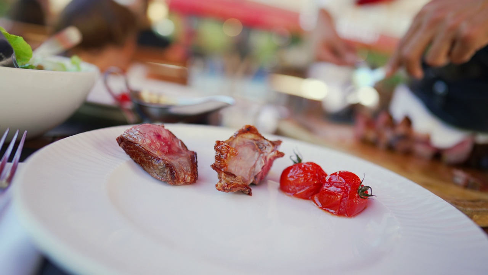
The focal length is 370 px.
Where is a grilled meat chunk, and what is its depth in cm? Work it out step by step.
Location: (160, 154)
Opposite edges: (124, 131), (196, 177)
Apparent span = sqrt((196 - 124)^2 + (177 - 131)^2) = 85 px
Physical span: about 4.5 cm
Distance = focal length * physical span / apparent span = 370 * 4.5 / 85 = 19.6 cm
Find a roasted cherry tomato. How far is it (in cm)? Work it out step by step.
Location: (342, 194)
Opposite edges: (312, 196), (372, 194)
Apparent span = sqrt((372 - 312)^2 + (196 - 194)^2) = 60 px
Physical span: about 3.2 cm
Distance = focal length * physical span / apparent span = 370 * 3.2 / 60 = 19.7 cm
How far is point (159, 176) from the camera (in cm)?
19.4
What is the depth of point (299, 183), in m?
0.209
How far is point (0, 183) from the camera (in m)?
0.149
